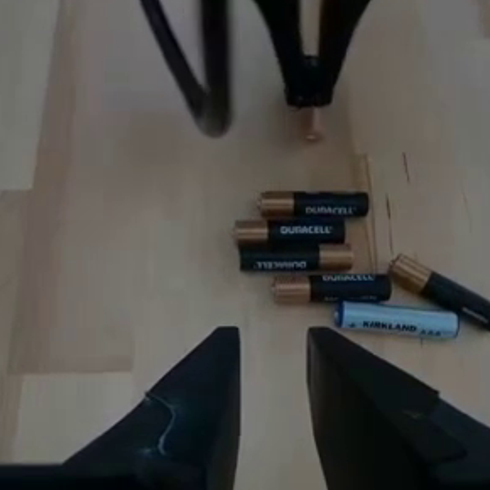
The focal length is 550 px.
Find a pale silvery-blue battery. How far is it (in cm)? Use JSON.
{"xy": [374, 318], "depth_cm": 19.8}
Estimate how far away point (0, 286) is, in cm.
21.5
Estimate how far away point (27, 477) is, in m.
0.035
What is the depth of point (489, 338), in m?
0.203
